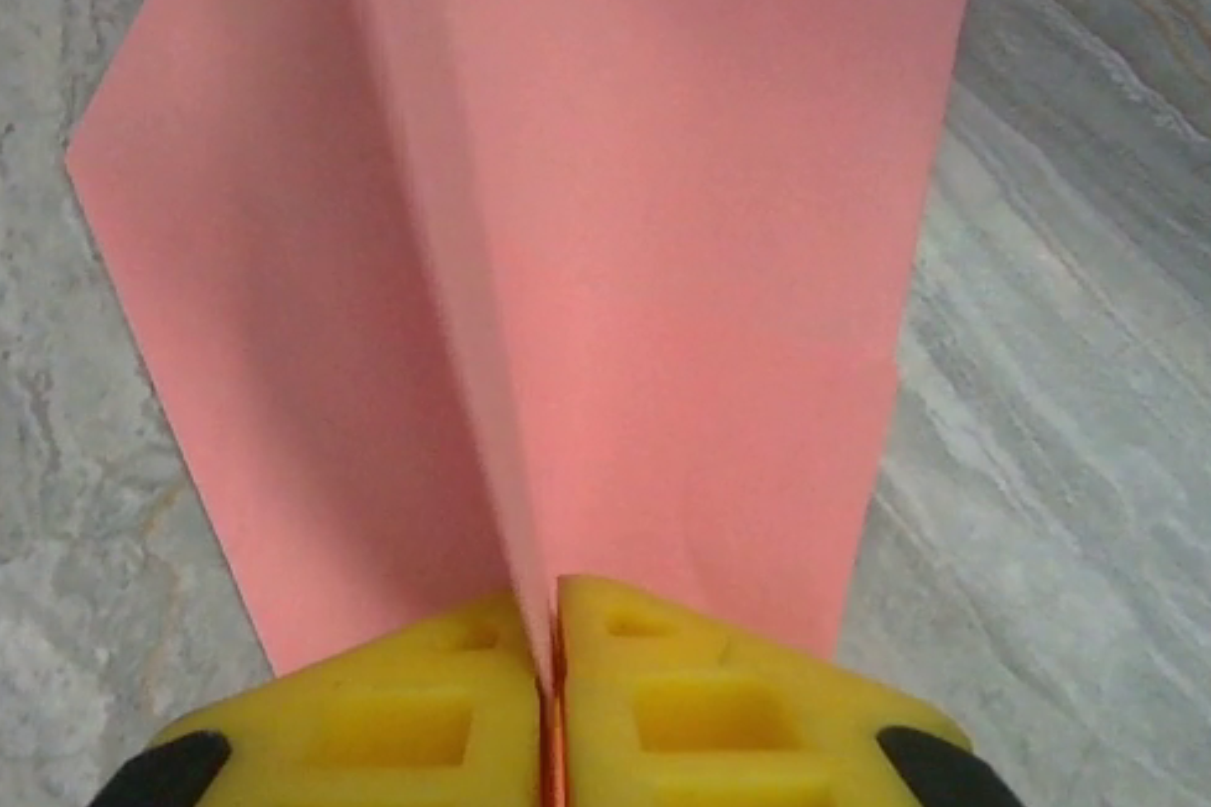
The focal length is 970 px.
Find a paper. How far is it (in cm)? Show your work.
Pixel: (503, 149)
Edge pixels: (73, 168), (927, 168)
Size in pixels = 927 - 73 = 854 px
Physical size: about 10.1 cm
Distance = focal length * physical size / size in pixels = 970 * 10.1 / 854 = 11.5 cm
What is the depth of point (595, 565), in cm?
9.8
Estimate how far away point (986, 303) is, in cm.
10.5
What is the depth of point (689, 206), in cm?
10.8
